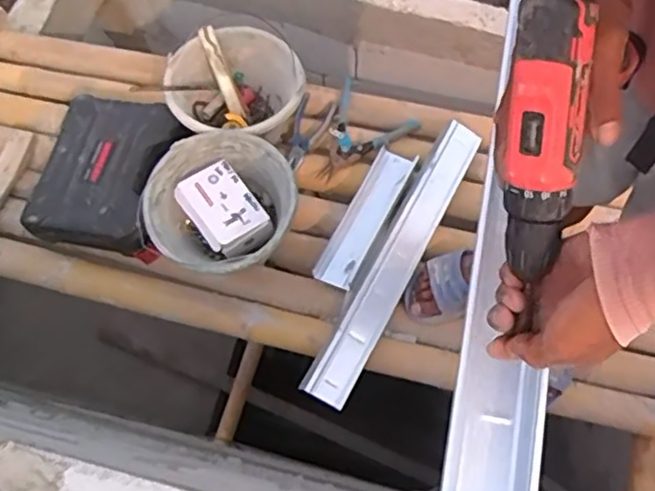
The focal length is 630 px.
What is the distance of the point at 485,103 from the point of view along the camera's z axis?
1.66 meters

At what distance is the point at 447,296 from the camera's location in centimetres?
111.4

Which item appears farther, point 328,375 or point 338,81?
point 338,81

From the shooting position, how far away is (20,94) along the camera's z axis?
1.35 metres

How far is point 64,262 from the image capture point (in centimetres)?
121.6

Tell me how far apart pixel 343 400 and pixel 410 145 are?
0.51m

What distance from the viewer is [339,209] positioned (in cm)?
123.8

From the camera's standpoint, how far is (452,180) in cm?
118.9

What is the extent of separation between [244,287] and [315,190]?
0.23 m

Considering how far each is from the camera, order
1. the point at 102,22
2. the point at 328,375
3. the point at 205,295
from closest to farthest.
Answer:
the point at 328,375 → the point at 205,295 → the point at 102,22

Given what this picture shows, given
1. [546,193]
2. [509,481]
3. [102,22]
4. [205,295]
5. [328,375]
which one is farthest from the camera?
[102,22]

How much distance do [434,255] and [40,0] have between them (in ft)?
3.57

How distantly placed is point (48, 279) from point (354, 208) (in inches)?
22.90

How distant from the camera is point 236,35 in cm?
121.4

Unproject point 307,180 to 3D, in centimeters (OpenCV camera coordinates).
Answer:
(-3.7, -12.8, 124.4)

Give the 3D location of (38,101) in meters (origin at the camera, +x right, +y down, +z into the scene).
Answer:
(-0.587, -0.296, 1.333)

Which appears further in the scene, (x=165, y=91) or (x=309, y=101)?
(x=309, y=101)

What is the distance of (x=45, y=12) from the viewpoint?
1.50 metres

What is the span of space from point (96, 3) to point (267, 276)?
94.1 centimetres

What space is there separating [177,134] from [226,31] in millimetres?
219

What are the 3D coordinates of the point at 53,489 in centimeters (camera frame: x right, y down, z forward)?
(-24.3, 21.9, 59.7)

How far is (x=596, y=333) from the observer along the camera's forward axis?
0.37m
